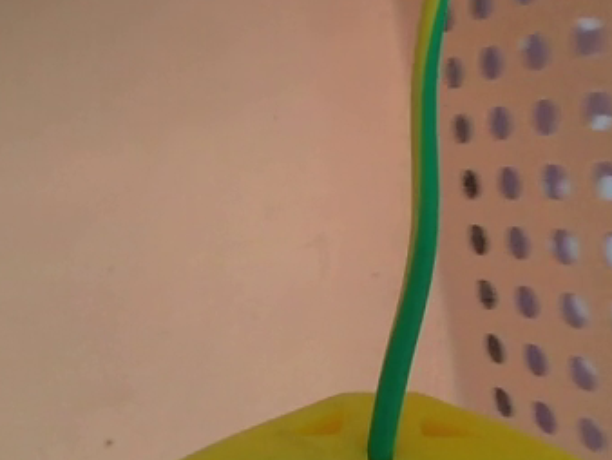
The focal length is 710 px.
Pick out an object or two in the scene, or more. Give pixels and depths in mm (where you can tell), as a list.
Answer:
- yellow-and-green cable (419, 147)
- pink basket (107, 201): 171 mm

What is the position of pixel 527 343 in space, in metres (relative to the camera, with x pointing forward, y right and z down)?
(0.178, 0.056, 0.028)

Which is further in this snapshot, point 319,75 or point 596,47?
point 319,75

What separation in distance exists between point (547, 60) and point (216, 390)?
0.368 feet

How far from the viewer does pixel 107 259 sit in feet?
0.565

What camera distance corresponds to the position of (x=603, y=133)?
0.463 ft

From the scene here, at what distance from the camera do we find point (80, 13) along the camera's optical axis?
166 millimetres

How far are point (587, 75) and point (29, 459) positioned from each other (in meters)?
0.148

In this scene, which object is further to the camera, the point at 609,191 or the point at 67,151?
the point at 67,151

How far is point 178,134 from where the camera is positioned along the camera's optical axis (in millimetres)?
176

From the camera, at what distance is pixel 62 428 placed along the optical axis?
171mm

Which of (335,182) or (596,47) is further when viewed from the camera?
(335,182)

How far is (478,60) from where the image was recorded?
17.2 centimetres

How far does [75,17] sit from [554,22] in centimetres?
10.9

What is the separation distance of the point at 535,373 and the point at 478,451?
11.2 cm

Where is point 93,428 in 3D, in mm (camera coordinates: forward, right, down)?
(174, -49, 46)

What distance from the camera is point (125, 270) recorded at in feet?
0.570

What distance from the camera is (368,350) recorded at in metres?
0.197
